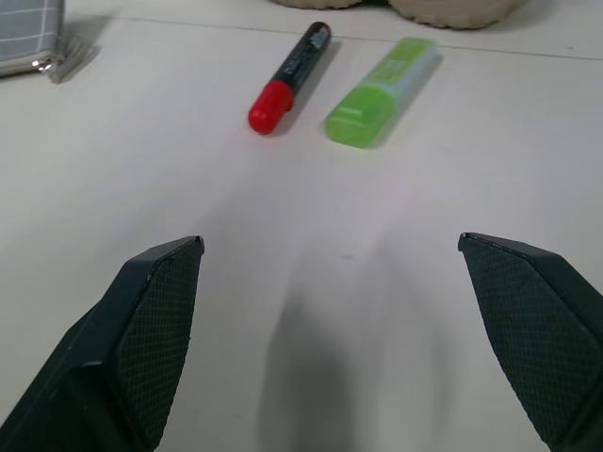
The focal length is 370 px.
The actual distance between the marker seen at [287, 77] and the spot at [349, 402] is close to 7.0 inches.
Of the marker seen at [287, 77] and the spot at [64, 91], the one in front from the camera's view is the marker seen at [287, 77].
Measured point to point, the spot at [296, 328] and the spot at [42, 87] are 11.0 inches apart.
